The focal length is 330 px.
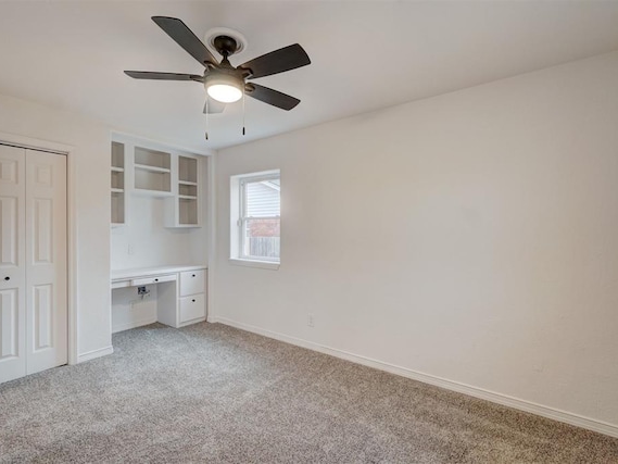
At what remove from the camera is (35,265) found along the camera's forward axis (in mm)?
2841

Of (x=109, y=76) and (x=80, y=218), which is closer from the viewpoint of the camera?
(x=109, y=76)

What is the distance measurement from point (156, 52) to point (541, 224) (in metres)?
2.82

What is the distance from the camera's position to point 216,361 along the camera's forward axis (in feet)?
10.4

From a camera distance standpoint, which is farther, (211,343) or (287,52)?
(211,343)

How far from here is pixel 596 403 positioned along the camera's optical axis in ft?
7.20

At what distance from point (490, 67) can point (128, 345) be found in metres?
4.25

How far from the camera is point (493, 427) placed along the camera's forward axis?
7.27 ft

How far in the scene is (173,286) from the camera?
4.18 meters

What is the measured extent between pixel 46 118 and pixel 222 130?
5.22ft

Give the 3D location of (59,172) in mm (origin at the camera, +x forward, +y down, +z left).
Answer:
(2986, -564, 2361)

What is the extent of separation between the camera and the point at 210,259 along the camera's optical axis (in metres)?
4.48

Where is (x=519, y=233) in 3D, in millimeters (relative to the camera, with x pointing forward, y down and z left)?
(2421, 8, -1527)

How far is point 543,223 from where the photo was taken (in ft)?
7.67

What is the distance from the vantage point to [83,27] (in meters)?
1.77

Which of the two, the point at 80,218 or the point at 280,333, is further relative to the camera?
the point at 280,333

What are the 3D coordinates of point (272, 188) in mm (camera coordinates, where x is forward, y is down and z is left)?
(4130, -554, 476)

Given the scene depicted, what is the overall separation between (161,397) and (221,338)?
4.33 ft

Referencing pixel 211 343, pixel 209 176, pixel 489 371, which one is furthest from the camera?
pixel 209 176

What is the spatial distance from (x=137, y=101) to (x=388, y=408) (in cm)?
320

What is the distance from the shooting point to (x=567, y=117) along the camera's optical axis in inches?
88.9

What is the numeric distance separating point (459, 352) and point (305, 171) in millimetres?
2245

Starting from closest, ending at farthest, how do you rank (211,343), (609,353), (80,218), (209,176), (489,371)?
1. (609,353)
2. (489,371)
3. (80,218)
4. (211,343)
5. (209,176)
